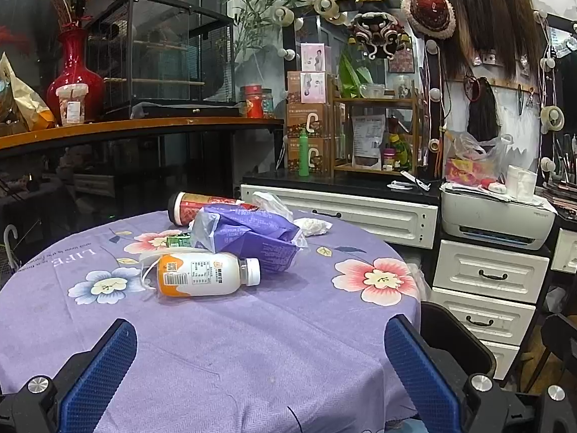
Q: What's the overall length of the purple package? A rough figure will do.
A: around 15 centimetres
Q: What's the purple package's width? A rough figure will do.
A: around 7 centimetres
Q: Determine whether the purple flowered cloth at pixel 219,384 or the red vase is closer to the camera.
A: the purple flowered cloth
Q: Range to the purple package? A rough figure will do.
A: around 43 centimetres
